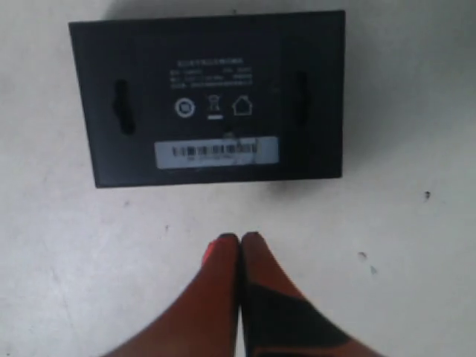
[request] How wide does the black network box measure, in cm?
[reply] 4.9
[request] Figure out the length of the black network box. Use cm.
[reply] 7.8
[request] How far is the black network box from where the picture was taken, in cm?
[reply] 11.0
